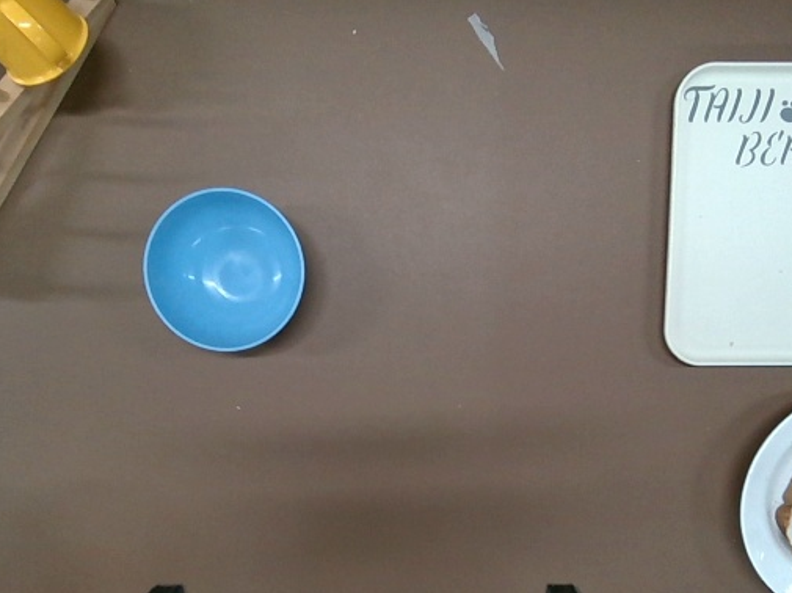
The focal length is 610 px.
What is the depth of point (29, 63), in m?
0.46
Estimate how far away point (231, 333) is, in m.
0.54
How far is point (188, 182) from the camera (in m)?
0.55
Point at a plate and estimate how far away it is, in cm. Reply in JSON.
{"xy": [786, 187], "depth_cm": 54.3}
